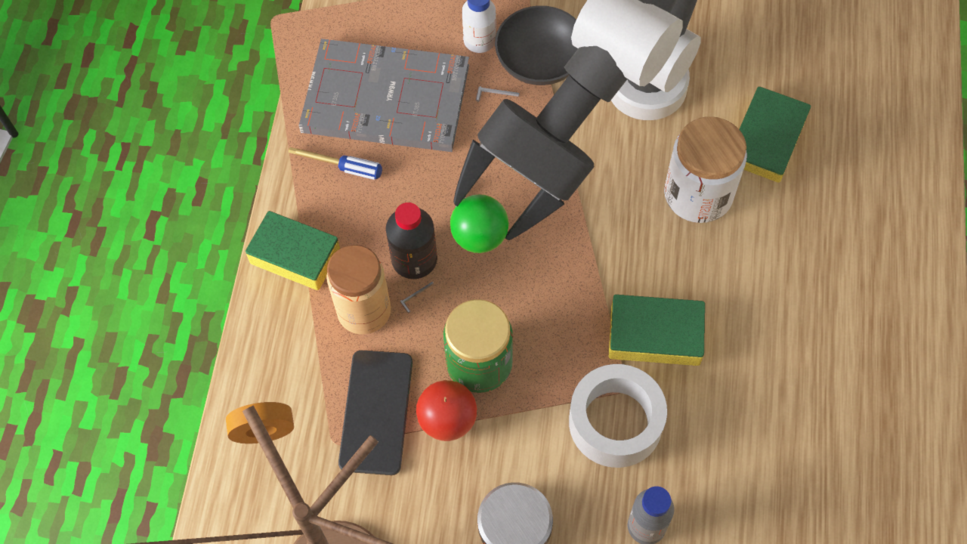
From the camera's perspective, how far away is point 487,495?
4.760 ft

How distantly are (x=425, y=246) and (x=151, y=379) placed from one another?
111.3 centimetres

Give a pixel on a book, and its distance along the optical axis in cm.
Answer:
(385, 95), 169.8 cm

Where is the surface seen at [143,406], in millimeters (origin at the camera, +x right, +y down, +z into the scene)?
(-649, 257, 2439)

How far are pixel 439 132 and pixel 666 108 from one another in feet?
0.983

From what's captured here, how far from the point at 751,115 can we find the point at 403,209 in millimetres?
490

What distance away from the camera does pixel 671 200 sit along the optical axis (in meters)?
1.621

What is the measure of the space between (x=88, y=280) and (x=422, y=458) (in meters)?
1.288

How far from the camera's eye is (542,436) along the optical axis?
4.966 feet

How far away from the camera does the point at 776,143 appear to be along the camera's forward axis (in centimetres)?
165.1

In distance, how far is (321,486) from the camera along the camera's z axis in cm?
149.1

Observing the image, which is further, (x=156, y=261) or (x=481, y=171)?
(x=156, y=261)

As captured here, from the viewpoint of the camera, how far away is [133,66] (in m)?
2.776

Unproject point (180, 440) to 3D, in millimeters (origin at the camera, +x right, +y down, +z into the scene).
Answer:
(-570, 317, 2409)

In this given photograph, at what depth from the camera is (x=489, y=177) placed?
1663mm

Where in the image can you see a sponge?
(772, 132)

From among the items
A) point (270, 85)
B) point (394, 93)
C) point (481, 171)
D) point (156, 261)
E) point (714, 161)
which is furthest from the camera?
point (270, 85)

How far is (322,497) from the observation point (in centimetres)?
122.7
